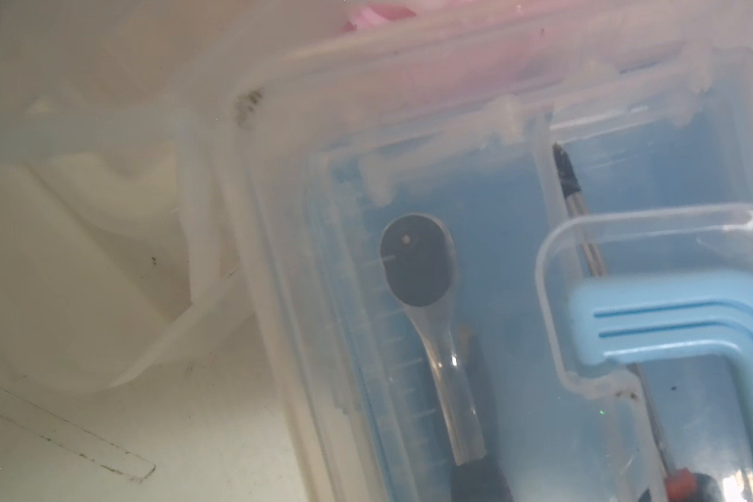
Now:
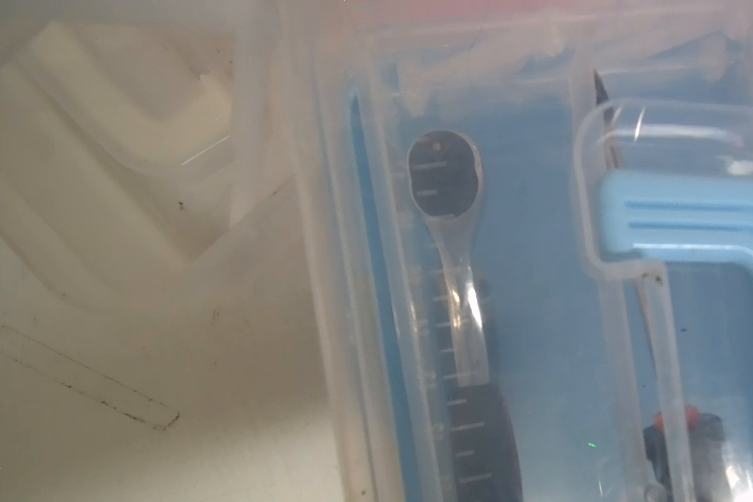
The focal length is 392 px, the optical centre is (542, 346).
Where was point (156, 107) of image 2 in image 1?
[127, 164]
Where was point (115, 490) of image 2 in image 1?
out of view
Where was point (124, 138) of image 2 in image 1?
[97, 196]
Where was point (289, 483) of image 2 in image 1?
out of view
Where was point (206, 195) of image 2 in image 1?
[178, 252]
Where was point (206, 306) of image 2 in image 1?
[180, 361]
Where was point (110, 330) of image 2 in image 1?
[87, 385]
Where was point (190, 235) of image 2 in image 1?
[163, 291]
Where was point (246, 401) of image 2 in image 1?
[220, 454]
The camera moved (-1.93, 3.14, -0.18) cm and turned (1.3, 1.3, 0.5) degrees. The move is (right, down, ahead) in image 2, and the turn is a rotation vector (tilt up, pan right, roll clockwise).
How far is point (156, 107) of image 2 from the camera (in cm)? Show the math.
Same point in image 1: (127, 164)
Lens distortion: small, but non-square pixels can throw off triangulation
Depth ≈ 18.8 cm
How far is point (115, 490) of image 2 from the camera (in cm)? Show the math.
Same point in image 1: out of view, so can't triangulate
Depth ≈ 19.0 cm
